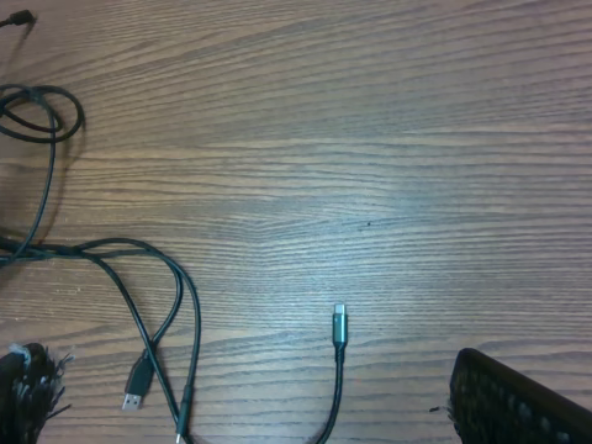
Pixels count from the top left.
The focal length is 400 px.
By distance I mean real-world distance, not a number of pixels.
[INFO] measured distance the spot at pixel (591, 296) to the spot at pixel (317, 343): 194 millimeters
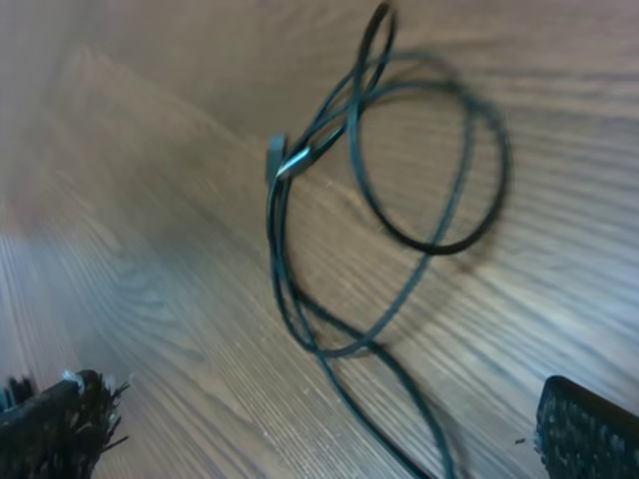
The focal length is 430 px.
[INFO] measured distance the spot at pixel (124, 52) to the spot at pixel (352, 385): 552 millimeters
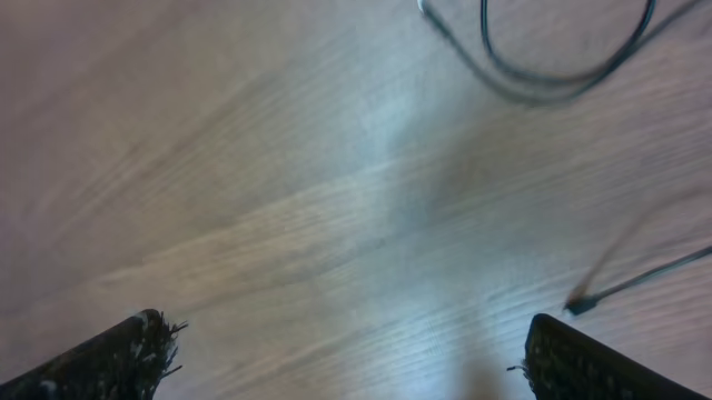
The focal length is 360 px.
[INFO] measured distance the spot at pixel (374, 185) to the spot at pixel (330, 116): 78 millimeters
